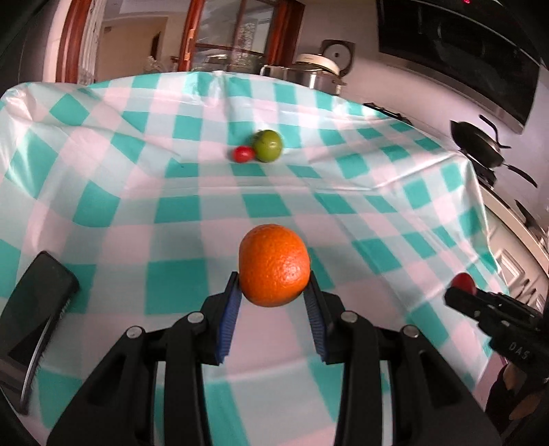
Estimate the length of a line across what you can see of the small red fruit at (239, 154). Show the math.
Actual span ~ 4.2 cm
Endpoints: (231, 154), (254, 154)
Span in pixels = 254 - 231 = 23 px
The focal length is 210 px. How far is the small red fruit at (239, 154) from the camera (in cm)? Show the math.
Depth = focal length * actual span / span in pixels = 210 * 4.2 / 23 = 38.3 cm
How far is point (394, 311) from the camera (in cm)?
17.5
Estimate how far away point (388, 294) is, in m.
0.192
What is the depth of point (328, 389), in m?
0.113
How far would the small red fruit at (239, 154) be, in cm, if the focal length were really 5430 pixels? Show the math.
Depth = focal length * actual span / span in pixels = 5430 * 4.2 / 23 = 991.6 cm
